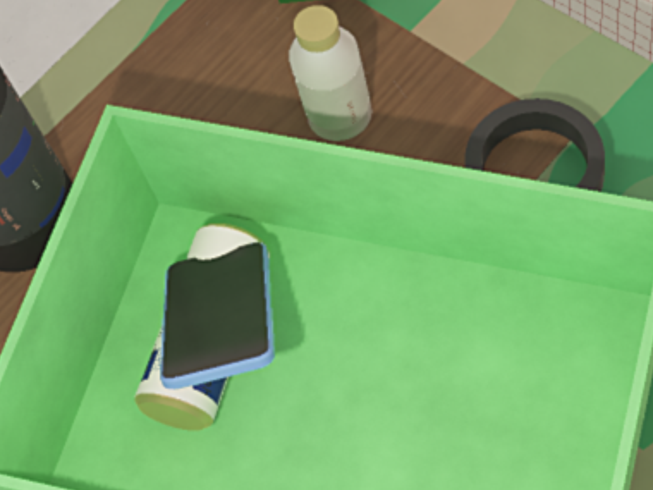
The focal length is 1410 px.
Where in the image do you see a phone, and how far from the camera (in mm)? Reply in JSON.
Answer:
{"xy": [217, 317], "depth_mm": 892}

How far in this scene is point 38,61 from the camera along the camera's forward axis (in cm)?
233.0

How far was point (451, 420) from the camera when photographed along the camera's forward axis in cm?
93.4

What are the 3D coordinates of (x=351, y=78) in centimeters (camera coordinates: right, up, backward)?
(1.8, 11.7, -99.8)

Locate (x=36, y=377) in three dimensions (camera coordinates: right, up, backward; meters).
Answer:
(-0.181, -0.083, -0.912)

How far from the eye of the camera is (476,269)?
98.3 centimetres

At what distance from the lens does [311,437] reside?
3.097 ft

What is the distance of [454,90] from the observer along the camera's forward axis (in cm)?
106.0

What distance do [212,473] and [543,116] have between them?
34.4 cm

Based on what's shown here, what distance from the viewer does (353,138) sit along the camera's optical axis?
1.053 metres

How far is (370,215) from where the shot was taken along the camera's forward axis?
968 mm

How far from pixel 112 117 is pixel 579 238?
316 millimetres

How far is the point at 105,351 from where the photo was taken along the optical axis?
998 mm

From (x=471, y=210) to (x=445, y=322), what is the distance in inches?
3.57
